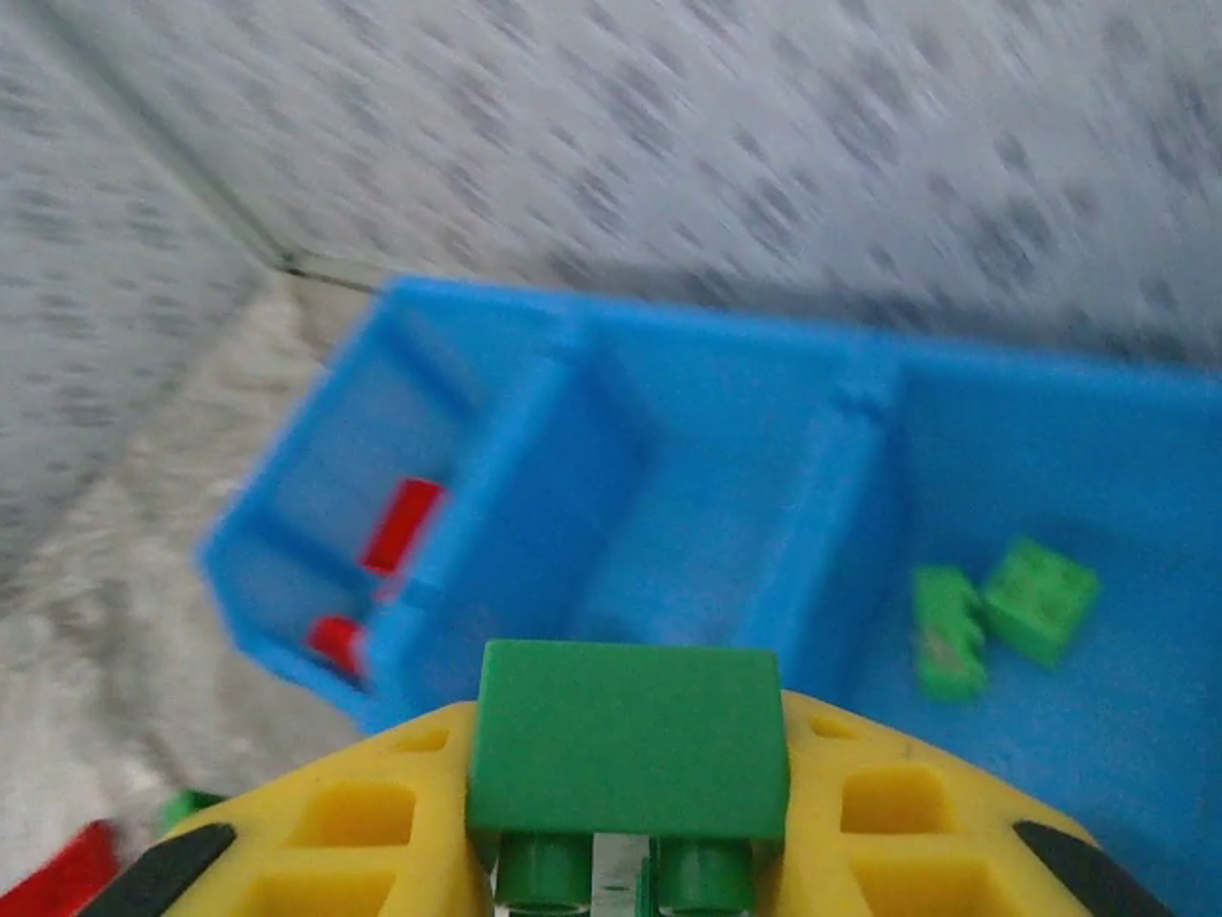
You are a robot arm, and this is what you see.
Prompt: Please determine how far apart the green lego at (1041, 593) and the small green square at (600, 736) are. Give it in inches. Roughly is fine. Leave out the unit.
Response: 11

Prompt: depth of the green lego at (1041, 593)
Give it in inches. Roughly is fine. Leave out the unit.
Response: 12

